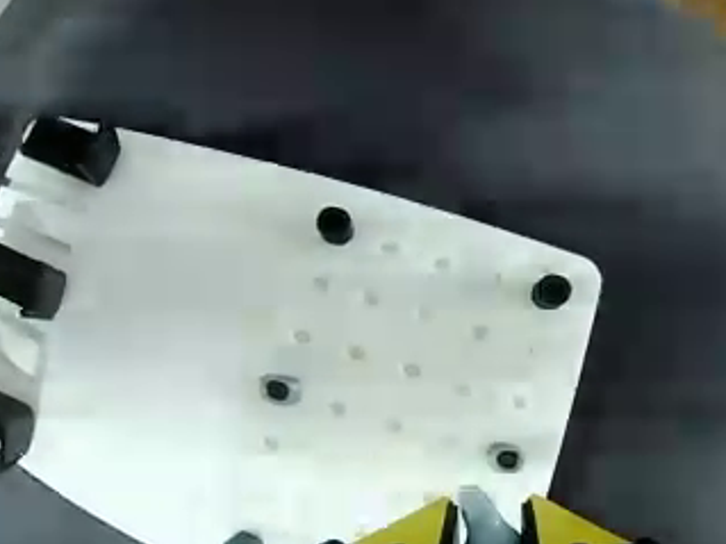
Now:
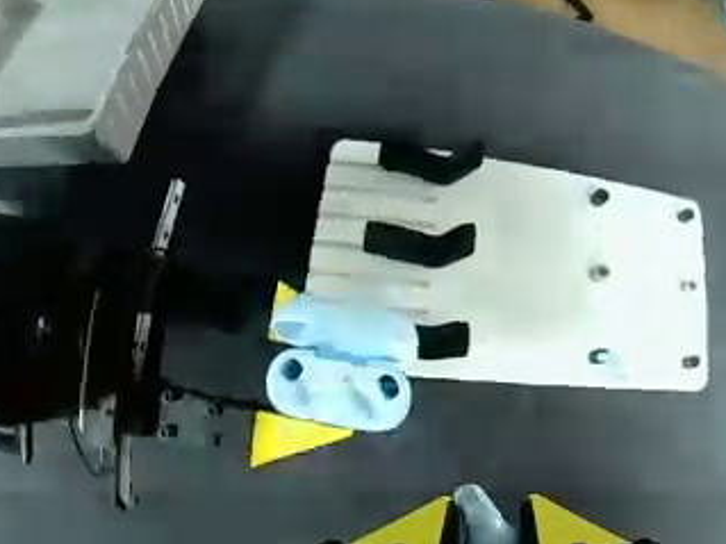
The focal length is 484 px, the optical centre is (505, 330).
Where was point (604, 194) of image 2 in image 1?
[340, 221]
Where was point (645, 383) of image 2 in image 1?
out of view
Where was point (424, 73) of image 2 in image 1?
[180, 14]
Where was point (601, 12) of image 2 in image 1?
hidden
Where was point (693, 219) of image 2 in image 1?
[572, 299]
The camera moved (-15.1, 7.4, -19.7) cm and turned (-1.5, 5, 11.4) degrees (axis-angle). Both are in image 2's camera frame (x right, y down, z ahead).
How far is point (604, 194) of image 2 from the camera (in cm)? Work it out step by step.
Match in image 1: (340, 221)
Lens distortion: too large to triangulate
Depth ~ 34.5 cm
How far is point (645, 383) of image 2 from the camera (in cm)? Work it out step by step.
Match in image 1: out of view, so can't triangulate
Depth ~ 34.2 cm
